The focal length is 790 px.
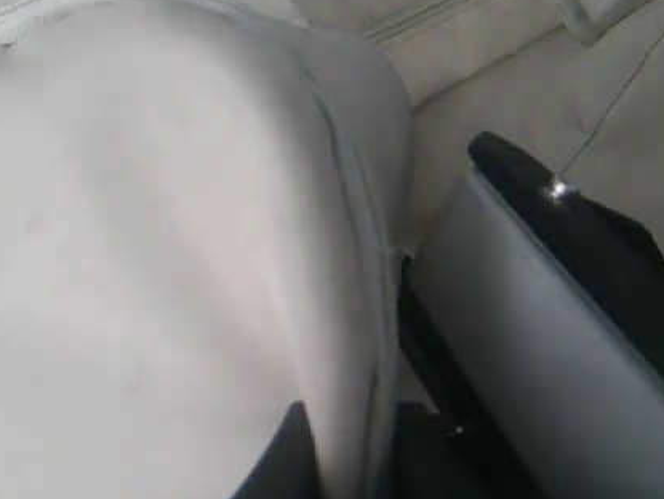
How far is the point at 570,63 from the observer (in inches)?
14.20

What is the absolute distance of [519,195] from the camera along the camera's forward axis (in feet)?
0.42

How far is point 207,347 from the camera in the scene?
0.15 meters

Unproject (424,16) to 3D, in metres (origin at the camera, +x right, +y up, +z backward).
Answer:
(0.040, 0.100, -0.337)

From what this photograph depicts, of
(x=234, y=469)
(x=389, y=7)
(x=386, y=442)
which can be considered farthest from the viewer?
(x=389, y=7)

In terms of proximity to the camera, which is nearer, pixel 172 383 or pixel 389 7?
pixel 172 383

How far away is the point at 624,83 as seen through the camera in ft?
1.18

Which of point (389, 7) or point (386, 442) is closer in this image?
point (386, 442)

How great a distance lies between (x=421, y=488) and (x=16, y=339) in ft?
0.40

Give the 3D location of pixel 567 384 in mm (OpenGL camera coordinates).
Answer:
(35, -20, -118)

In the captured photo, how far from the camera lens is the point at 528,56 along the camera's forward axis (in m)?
0.36

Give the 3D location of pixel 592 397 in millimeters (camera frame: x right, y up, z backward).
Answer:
(38, -21, -114)

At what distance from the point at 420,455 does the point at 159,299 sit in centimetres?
7.7

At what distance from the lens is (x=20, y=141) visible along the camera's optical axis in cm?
18.1

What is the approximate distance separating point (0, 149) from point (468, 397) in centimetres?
12.1

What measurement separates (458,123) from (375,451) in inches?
9.92

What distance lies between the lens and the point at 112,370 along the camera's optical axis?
0.539ft

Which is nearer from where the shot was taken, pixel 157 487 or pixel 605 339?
pixel 605 339

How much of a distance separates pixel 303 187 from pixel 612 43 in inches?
11.41

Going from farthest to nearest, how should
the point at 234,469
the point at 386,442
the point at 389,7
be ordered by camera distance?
1. the point at 389,7
2. the point at 234,469
3. the point at 386,442

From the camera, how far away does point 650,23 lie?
369 mm

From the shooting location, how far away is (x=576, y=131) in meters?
0.35
